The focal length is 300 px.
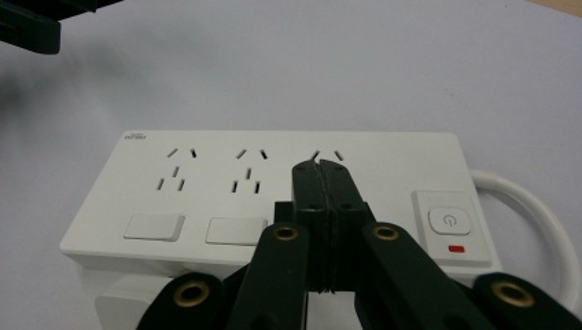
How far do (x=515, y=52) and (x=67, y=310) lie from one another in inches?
14.49

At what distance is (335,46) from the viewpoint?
0.282m

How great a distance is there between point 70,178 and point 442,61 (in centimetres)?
30.6

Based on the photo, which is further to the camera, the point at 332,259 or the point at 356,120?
the point at 356,120

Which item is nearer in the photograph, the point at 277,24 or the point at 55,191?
the point at 55,191

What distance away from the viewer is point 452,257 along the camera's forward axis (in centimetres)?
12.9

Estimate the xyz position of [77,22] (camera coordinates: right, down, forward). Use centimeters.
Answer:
(-25.5, -17.0, 35.4)

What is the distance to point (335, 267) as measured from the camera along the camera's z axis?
79mm

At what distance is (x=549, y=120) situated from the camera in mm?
207

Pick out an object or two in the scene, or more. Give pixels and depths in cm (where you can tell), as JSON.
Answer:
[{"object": "thick white cable", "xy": [541, 206]}, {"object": "power button", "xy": [448, 220], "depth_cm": 14.0}]

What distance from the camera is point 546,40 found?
263mm

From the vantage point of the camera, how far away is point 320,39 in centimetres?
29.2

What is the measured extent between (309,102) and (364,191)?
0.106 meters

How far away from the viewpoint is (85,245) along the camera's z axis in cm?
14.9

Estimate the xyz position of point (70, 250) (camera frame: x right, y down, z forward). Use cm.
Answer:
(-11.0, 4.3, 14.9)

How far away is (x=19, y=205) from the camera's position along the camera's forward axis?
0.196m

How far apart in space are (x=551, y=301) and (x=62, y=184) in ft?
0.834

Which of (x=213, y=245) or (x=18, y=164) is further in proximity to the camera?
(x=18, y=164)
